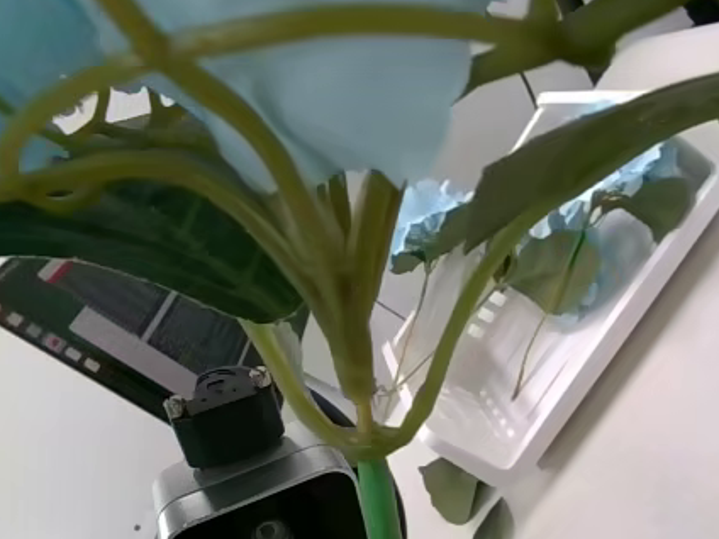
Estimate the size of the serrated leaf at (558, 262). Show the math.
Real size: about 8.8 cm
Edges: (536, 300), (579, 230)
Apparent size = sqrt((579 - 536)^2 + (300 - 230)^2) = 82 px
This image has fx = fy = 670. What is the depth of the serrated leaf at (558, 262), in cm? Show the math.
Depth = focal length * real size / apparent size = 670 * 8.8 / 82 = 71.9 cm
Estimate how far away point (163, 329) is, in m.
1.432
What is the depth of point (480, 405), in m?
0.776
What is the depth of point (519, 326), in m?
0.795
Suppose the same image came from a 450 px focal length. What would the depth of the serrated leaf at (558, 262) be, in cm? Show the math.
Depth = focal length * real size / apparent size = 450 * 8.8 / 82 = 48.3 cm
